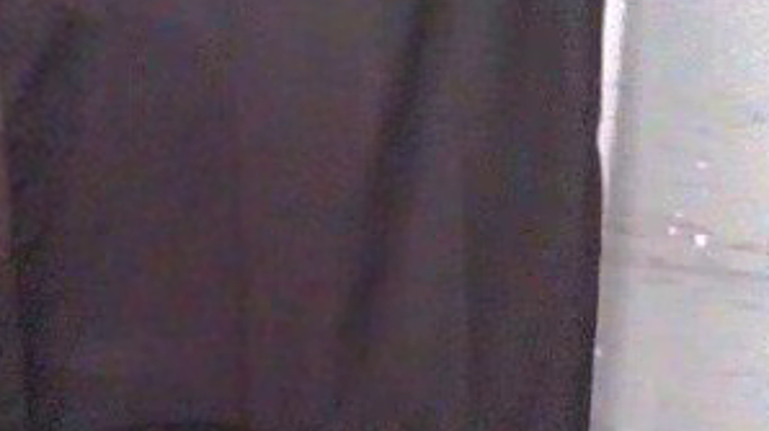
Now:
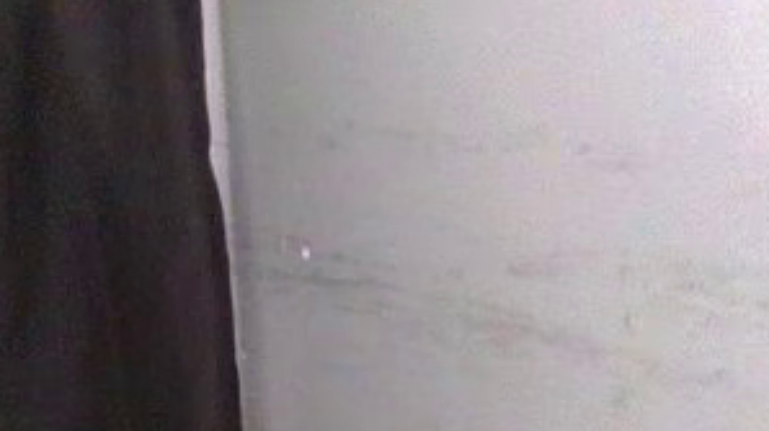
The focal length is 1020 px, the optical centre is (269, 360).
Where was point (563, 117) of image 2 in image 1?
out of view
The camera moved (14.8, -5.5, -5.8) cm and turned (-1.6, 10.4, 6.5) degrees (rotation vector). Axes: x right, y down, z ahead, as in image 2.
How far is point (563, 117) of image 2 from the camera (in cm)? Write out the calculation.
In image 1: out of view, so can't triangulate
Depth: about 71.9 cm
